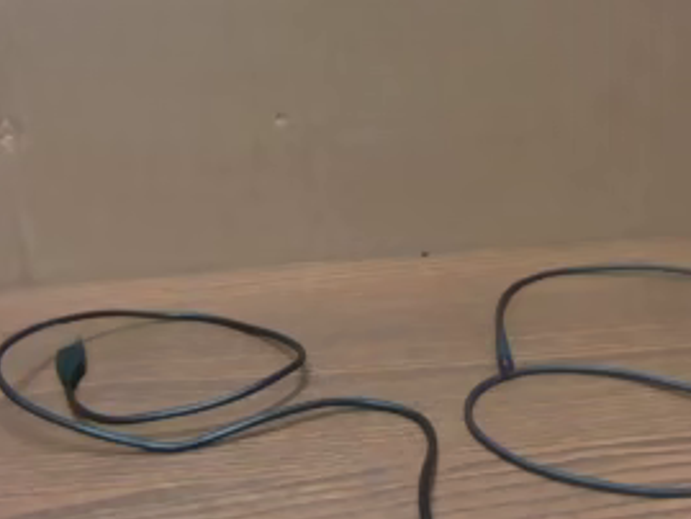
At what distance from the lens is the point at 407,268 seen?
0.620 metres

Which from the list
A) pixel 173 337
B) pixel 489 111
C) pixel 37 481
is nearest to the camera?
pixel 37 481

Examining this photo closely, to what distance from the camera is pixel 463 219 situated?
2.085 feet

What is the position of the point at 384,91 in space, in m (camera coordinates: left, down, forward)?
(-0.027, -0.119, 0.594)

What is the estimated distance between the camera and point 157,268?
2.073ft

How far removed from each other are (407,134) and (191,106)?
0.155 metres

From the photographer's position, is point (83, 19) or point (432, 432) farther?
point (83, 19)

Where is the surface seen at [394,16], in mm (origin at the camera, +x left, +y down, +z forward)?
(-34, -166, 576)

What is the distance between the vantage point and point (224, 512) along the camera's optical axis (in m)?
0.382

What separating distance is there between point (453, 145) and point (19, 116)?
307 millimetres

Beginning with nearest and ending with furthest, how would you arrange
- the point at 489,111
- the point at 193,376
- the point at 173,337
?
the point at 193,376 < the point at 173,337 < the point at 489,111

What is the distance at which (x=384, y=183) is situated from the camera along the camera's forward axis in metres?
0.620

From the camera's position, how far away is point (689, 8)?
587 millimetres

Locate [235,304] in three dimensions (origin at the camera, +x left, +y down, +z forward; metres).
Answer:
(0.077, 0.031, 0.581)

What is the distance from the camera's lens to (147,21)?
1.854 ft

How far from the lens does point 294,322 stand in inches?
21.71

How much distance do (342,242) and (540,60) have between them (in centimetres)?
19.5

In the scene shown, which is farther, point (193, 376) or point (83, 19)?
point (83, 19)

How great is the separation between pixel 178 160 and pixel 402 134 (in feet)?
0.531

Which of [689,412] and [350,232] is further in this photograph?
[350,232]

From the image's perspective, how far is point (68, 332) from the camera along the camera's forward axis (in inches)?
21.79

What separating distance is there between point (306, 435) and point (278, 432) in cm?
1.6

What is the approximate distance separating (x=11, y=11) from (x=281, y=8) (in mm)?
178
